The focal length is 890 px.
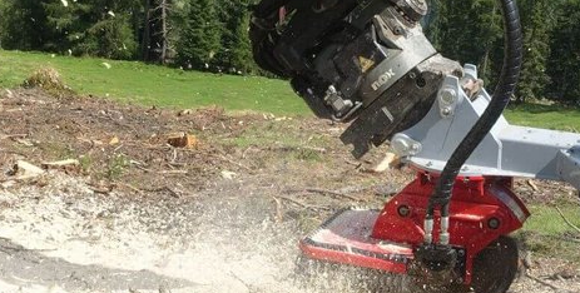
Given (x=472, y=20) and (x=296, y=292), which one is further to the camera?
(x=472, y=20)

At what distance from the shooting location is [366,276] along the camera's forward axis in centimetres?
626

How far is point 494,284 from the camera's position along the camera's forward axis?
595 cm

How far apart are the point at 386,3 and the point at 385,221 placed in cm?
152

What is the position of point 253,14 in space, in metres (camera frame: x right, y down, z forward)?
(-0.22, -0.80, 5.44)

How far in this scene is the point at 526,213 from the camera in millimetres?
5828

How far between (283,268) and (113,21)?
44128 mm

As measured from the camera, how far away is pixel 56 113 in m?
14.5

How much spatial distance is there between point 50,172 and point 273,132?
5387mm

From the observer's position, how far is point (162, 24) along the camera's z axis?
2008 inches

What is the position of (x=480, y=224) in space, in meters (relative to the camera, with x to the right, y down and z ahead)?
(1.21, 0.50, 5.67)

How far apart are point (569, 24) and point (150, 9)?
25961 millimetres

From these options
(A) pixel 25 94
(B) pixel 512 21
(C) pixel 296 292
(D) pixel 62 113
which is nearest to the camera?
(B) pixel 512 21

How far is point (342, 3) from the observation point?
5271 mm

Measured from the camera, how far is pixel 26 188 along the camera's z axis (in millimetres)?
8948

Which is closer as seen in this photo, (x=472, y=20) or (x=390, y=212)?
(x=390, y=212)

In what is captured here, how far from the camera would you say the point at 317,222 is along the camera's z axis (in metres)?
8.40

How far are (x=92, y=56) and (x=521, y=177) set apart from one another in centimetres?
4294

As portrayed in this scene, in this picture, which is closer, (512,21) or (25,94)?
(512,21)

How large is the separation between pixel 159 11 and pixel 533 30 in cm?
2229

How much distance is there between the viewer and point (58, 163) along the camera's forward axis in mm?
10000

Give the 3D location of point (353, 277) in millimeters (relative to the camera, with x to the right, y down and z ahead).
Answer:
(451, 928, 6299)

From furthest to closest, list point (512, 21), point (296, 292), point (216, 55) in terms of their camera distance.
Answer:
point (216, 55) → point (296, 292) → point (512, 21)
